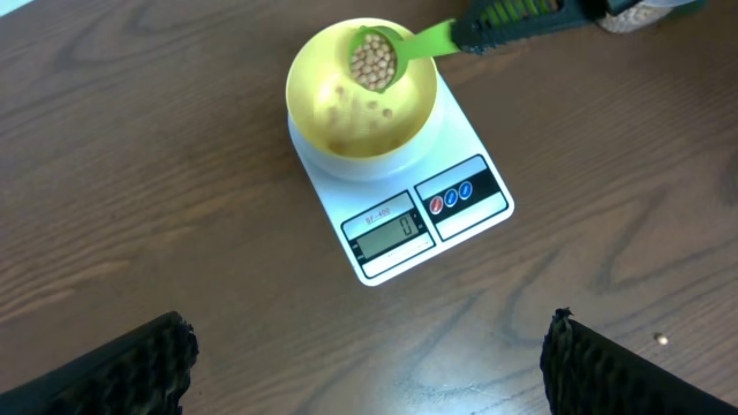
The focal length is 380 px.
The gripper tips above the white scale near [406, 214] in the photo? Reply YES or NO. NO.
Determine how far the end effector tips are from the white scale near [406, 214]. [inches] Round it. 9 inches.
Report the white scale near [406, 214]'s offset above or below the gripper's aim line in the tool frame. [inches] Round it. Down by 3 inches.
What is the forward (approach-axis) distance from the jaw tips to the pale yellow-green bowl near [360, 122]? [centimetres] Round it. 25 centimetres.
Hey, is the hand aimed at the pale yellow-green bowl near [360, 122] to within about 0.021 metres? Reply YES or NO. YES.
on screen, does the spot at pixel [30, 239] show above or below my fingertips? Above.
